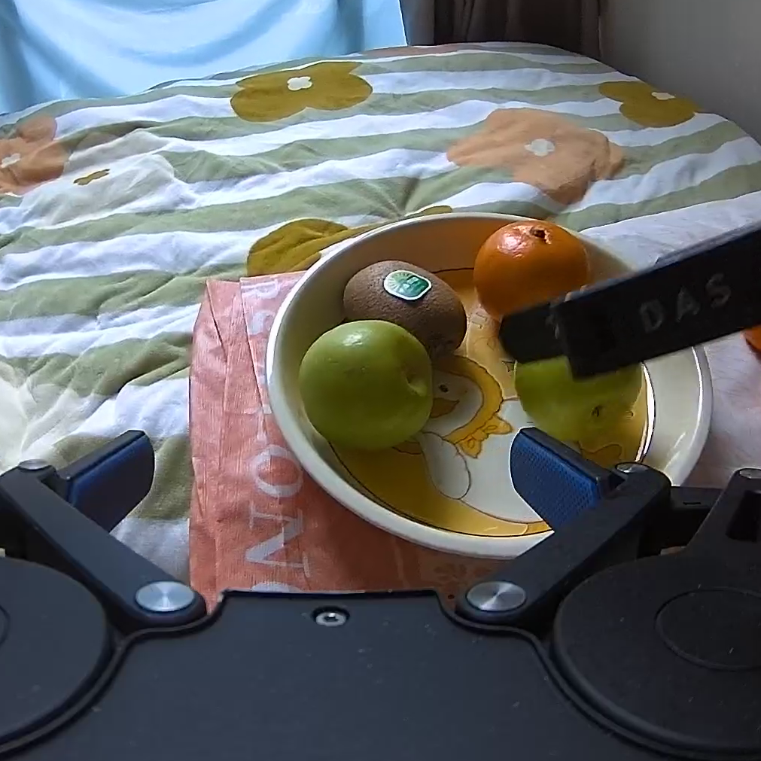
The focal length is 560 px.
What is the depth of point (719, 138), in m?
0.778
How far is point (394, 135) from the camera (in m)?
0.878
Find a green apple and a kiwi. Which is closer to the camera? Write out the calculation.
Green apple: at (365, 377), depth ~ 20.5 cm
Kiwi: at (436, 319), depth ~ 24.6 cm
Compare the depths: 20.5 < 24.6
Closer to the camera: green apple
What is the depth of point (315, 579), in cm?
19.4
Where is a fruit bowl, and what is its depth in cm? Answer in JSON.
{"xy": [390, 486], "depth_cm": 21.6}
